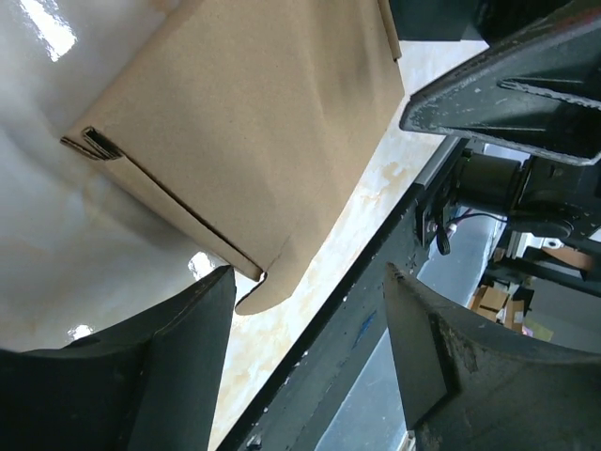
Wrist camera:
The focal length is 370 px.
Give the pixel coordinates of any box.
x=254, y=122
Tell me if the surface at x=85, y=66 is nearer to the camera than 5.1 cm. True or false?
False.
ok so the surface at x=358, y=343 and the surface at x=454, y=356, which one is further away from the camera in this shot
The surface at x=358, y=343.
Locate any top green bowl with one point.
Top green bowl not visible.
